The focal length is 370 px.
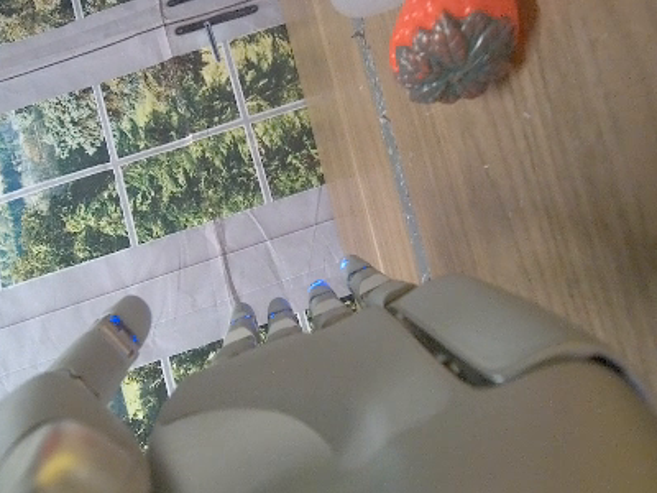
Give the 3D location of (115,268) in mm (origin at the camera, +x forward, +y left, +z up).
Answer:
(470, 297, -29)

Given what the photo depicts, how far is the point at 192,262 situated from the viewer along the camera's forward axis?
49.0cm

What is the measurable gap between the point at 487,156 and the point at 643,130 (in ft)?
0.21

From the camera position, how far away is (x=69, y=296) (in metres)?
0.46

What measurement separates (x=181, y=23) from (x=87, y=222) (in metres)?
0.30

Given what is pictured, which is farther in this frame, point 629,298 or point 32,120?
point 32,120

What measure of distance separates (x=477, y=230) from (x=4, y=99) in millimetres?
638

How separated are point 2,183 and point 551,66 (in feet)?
2.05

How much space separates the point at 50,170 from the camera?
46.7 centimetres

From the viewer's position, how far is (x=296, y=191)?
0.53 meters

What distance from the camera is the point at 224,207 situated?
50.5 cm

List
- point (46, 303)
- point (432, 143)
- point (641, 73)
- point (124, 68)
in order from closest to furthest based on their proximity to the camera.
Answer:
1. point (641, 73)
2. point (432, 143)
3. point (46, 303)
4. point (124, 68)

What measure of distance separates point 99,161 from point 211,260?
8.24 inches

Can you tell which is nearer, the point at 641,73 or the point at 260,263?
the point at 641,73

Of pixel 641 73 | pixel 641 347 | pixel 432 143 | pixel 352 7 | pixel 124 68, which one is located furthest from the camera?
pixel 124 68

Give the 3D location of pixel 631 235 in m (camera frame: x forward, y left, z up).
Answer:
(0.122, -0.085, 0.003)

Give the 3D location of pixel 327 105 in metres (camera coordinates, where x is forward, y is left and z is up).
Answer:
(0.411, 0.005, 0.143)

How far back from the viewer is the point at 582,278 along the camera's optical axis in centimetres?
14.2

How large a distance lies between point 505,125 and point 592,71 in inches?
1.57

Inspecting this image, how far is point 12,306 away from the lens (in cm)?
44.1

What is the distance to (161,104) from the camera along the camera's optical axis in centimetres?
50.2

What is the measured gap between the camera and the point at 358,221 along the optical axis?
0.40 meters

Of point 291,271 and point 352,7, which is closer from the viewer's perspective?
point 352,7
